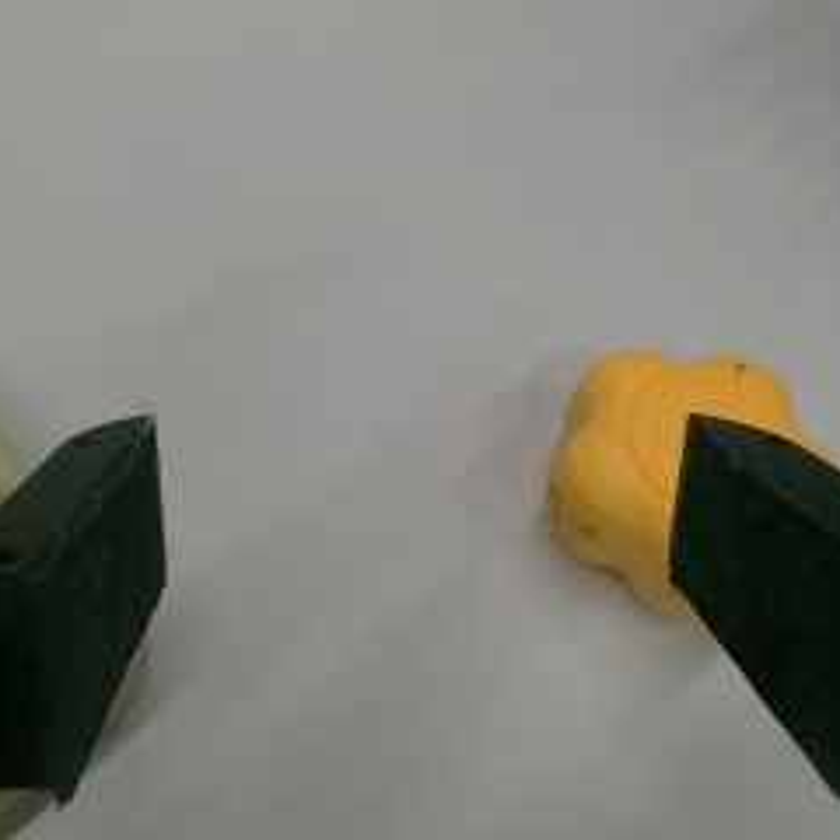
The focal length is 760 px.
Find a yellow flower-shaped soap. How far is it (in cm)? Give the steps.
Pixel: (635, 400)
Edges: (587, 561), (747, 358)
Size in the image = sqrt((747 - 587)**2 + (561 - 358)**2) = 258 px
Physical size ~ 6.3 cm
Distance = focal length * physical size / size in the image = 760 * 6.3 / 258 = 18.6 cm
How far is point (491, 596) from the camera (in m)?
0.186
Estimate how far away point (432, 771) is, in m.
0.165
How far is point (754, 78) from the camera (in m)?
0.297
